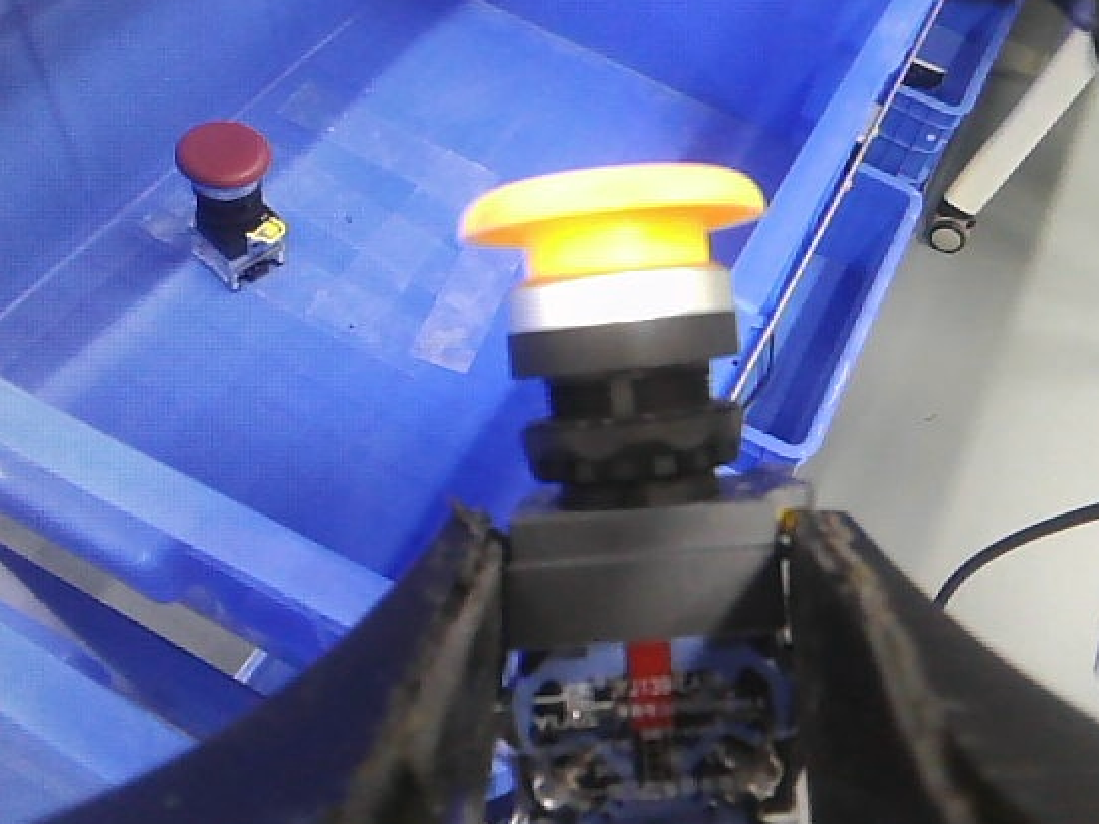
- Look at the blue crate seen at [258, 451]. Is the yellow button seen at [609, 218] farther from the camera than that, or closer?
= closer
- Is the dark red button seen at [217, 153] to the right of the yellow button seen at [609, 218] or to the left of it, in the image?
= left
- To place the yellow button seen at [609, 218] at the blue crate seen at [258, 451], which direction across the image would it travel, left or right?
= left
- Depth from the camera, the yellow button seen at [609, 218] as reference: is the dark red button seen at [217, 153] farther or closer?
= farther
